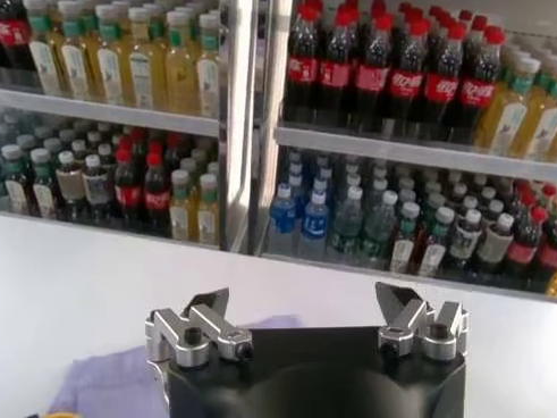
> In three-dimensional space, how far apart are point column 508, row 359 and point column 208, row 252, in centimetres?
24.1 cm
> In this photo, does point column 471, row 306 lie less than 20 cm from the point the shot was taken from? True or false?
False
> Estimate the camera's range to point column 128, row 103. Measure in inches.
33.0 in
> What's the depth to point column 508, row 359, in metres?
0.251 m
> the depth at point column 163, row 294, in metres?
0.280 m
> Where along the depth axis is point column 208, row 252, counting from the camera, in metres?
0.324 m
